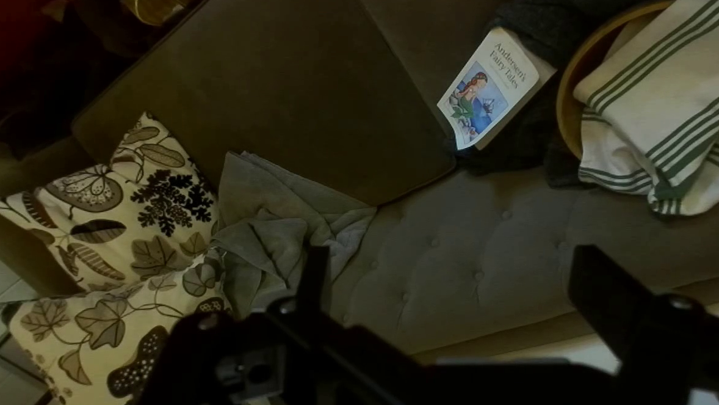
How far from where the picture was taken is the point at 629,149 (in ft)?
2.26

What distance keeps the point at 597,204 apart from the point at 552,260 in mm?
123

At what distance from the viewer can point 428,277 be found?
89.9 centimetres

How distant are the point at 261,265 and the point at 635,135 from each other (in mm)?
773

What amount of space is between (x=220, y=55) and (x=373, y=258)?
0.55 m

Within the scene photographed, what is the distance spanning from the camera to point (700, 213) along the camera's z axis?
645 millimetres

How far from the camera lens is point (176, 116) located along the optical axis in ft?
3.35

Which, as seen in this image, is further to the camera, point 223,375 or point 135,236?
point 135,236

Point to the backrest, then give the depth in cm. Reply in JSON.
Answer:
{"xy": [440, 269], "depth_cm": 88.9}

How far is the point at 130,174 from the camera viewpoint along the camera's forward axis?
0.99 m

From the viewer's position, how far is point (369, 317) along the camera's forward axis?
935 millimetres

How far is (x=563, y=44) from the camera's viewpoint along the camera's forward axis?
2.239 feet

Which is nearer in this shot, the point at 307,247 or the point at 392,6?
the point at 392,6

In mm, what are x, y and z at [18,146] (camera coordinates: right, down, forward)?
(-860, -140, 1152)

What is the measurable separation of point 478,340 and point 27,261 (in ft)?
3.20

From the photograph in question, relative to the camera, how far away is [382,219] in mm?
1078

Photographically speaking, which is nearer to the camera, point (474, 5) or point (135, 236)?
point (474, 5)

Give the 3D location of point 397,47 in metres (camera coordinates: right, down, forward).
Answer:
(0.075, -0.305, 0.879)
